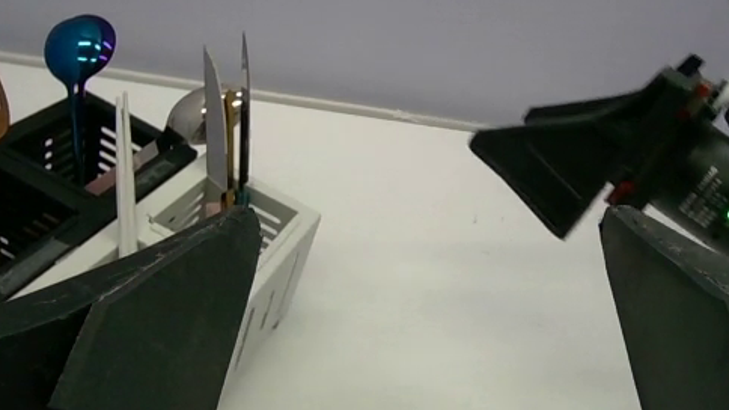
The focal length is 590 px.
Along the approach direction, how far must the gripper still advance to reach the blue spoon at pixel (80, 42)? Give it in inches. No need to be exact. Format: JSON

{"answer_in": 10}

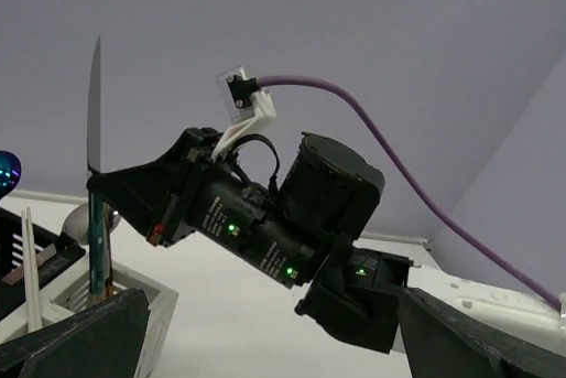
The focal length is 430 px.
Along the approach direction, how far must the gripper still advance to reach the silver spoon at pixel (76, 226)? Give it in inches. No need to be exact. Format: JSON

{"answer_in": 9}

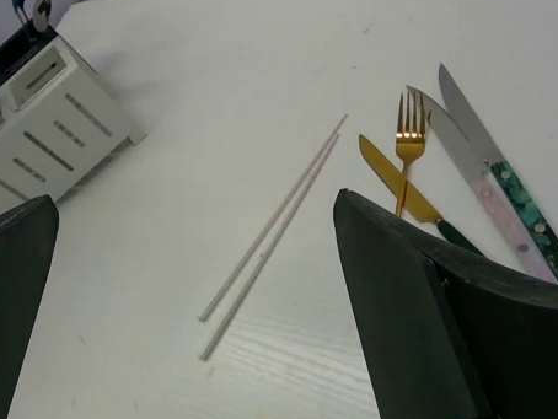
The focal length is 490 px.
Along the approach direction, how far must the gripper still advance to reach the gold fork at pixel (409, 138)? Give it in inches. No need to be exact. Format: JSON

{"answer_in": 7}

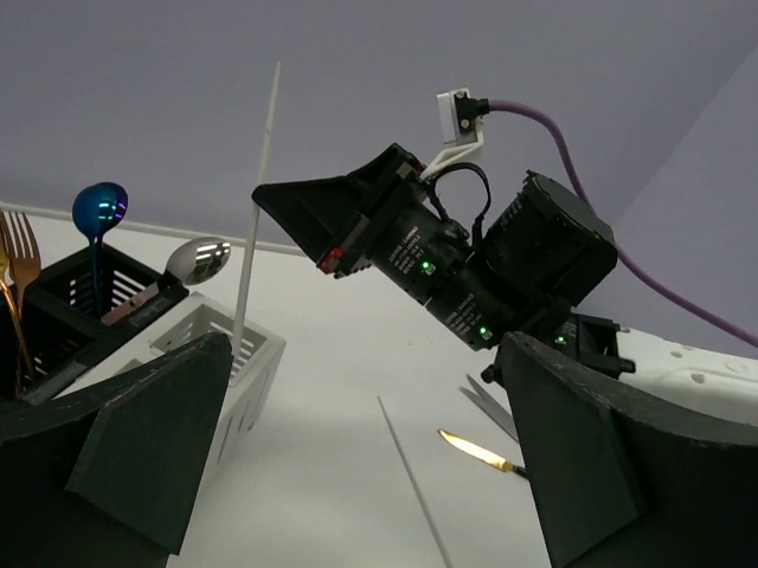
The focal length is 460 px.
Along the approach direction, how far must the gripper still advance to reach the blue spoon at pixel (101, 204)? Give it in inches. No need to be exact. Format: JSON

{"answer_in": 10}

